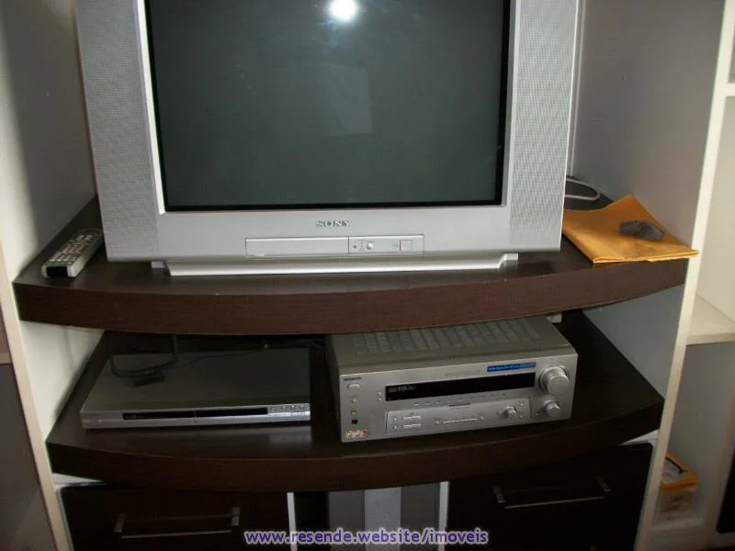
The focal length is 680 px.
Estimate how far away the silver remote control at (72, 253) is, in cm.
122.6
